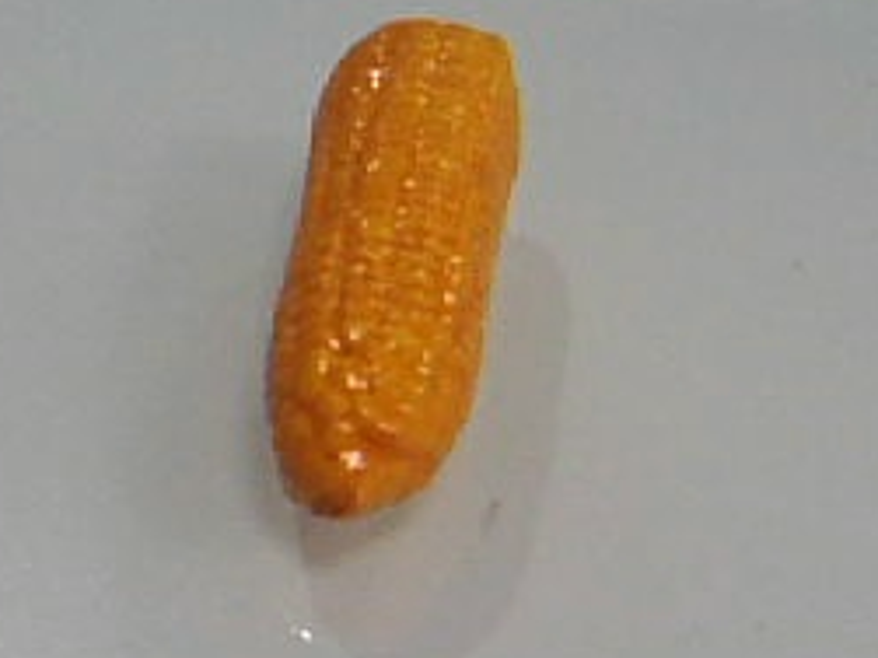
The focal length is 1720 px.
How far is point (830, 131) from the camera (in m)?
0.417
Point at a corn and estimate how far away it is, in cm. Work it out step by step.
Pixel: (397, 260)
Endpoints: (292, 252), (495, 288)
Apparent size = √((495 - 292)² + (288 - 252)²) = 206 px
Physical size ≈ 3.9 cm
Depth = focal length × physical size / apparent size = 1720 × 3.9 / 206 = 32.6 cm
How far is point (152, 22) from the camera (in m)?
0.456
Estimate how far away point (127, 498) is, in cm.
32.2
